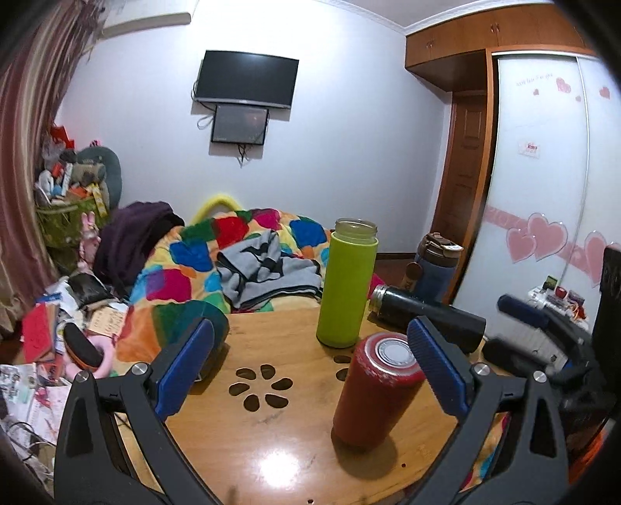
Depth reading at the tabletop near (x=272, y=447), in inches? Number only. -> 6.9
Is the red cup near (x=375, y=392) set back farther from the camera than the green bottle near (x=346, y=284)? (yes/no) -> no
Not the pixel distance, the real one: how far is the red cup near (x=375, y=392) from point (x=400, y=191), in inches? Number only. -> 96.4
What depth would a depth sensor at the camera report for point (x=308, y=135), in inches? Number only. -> 70.6
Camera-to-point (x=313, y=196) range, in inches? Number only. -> 79.6
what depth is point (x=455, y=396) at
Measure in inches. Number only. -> 2.4
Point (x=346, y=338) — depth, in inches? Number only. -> 12.9
